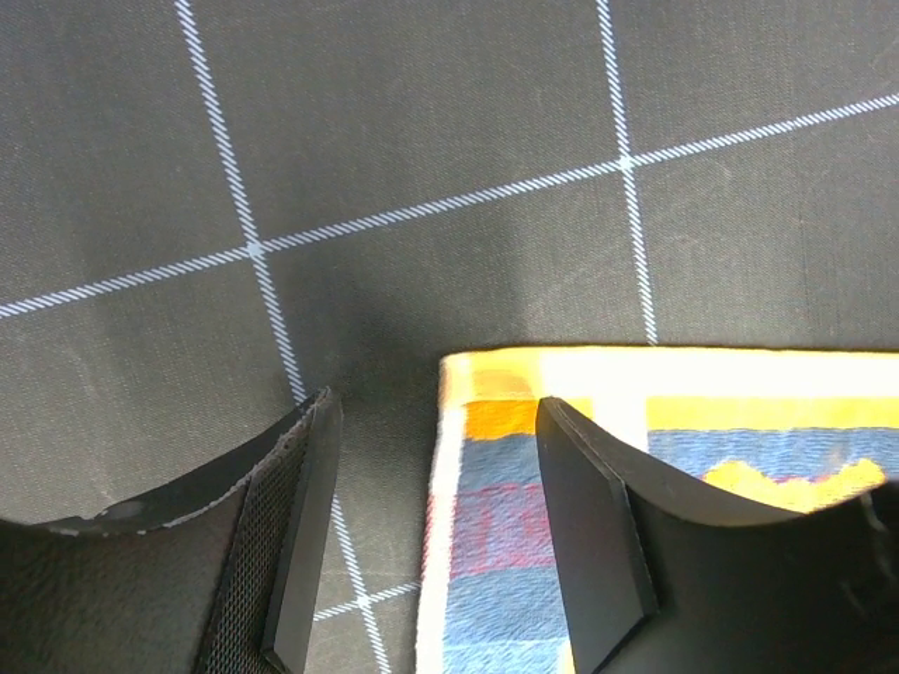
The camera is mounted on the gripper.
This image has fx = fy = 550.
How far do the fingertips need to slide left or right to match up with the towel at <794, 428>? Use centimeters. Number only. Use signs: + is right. +12
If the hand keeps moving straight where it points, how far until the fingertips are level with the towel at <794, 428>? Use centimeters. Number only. 1
